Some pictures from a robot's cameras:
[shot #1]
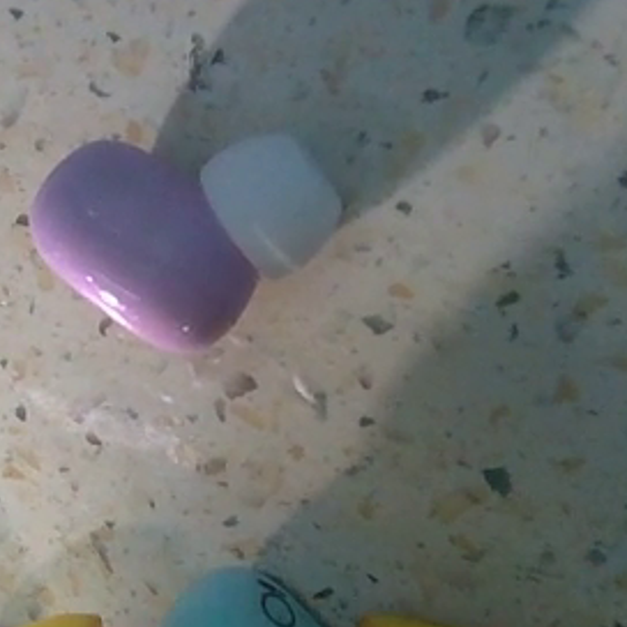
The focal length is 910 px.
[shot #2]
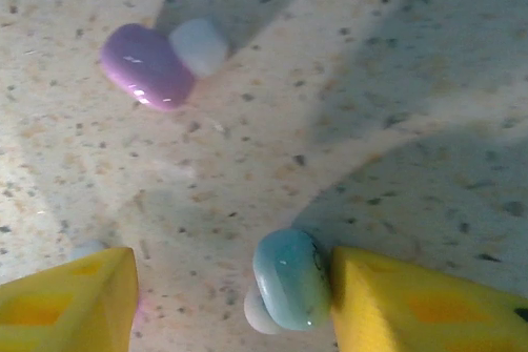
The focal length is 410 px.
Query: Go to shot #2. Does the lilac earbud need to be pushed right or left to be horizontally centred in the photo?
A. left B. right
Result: B
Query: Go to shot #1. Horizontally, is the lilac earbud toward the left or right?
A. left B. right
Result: A
